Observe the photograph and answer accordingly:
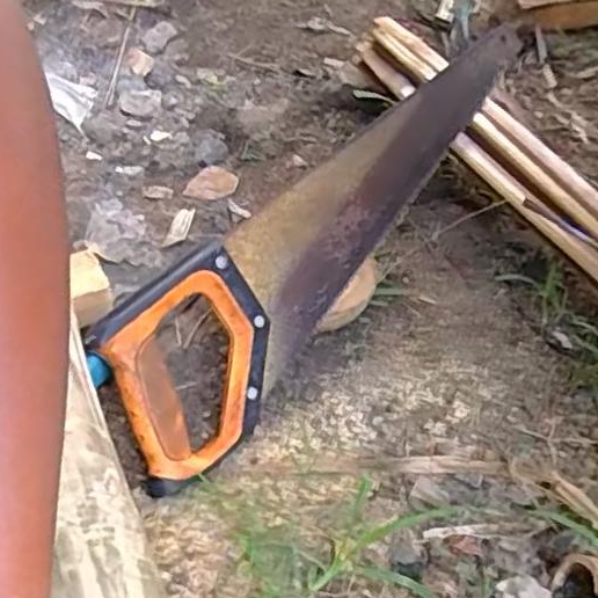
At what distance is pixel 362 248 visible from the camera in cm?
63.6

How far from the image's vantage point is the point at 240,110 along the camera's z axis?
0.817 m

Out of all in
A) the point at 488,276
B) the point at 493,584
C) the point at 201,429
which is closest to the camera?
the point at 493,584

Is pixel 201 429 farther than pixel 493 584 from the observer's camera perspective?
Yes

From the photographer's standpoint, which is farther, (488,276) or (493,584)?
(488,276)

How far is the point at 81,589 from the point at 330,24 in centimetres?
75.3

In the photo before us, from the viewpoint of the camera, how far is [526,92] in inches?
35.64

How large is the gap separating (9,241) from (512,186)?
0.515 m

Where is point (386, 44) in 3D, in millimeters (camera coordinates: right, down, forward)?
(88, -255, 759)

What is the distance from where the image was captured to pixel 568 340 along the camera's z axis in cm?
66.7

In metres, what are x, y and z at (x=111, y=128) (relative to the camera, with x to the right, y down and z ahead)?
(-0.191, -0.174, 0.773)

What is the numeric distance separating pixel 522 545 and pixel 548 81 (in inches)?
23.78

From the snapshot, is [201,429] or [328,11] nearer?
[201,429]

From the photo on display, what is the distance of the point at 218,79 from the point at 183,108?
0.203 ft

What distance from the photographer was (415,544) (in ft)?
1.764

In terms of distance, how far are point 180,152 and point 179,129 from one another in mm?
36

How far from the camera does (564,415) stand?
2.040ft

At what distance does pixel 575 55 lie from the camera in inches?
38.06

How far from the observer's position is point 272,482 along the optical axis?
1.833 ft

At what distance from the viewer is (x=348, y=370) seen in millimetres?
634

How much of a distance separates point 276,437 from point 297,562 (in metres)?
0.106

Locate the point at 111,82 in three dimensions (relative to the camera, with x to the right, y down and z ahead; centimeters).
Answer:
(-20.4, -23.6, 82.9)

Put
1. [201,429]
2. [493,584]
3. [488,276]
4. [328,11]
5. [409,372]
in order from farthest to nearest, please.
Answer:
1. [328,11]
2. [488,276]
3. [409,372]
4. [201,429]
5. [493,584]
